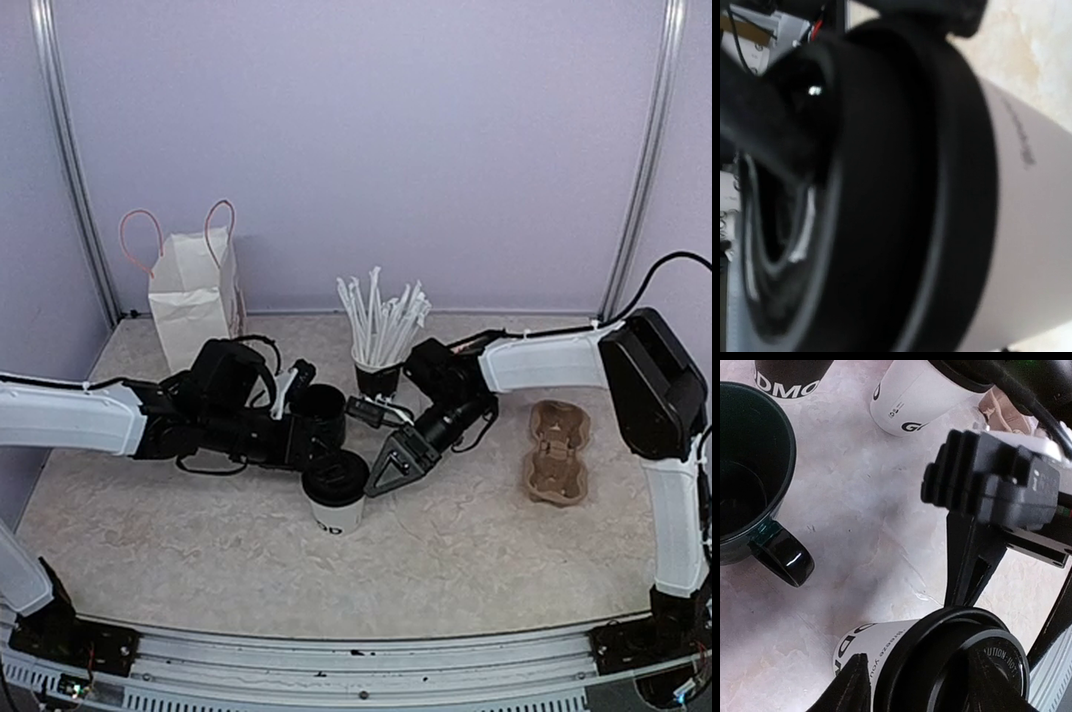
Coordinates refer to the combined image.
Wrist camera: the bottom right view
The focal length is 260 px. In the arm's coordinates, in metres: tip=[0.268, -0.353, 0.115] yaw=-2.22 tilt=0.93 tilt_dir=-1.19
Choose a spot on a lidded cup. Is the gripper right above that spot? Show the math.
Lidded cup: pixel (936, 668)
Going straight down, the gripper lands at: (917, 664)
Error right in the picture ≈ 0.001 m
Error up in the picture ≈ 0.000 m
Picture right, in the arm's axes = (cos(yaw), sin(yaw)) = (cos(-2.22), sin(-2.22)) = (-0.605, -0.797)
Picture up, in the arm's axes = (-sin(yaw), cos(yaw)) = (0.797, -0.605)
Move = error right · picture right + error up · picture up = 0.001 · (-0.605, -0.797) + 0.000 · (0.797, -0.605) = (-0.001, -0.001) m
Target = tip + move = (0.268, -0.353) + (-0.001, -0.001) = (0.267, -0.354) m
Length of the move = √((-0.001)² + (-0.001)²) = 0.001 m
Lined up (within 0.02 m)? 0.001 < 0.02, so yes
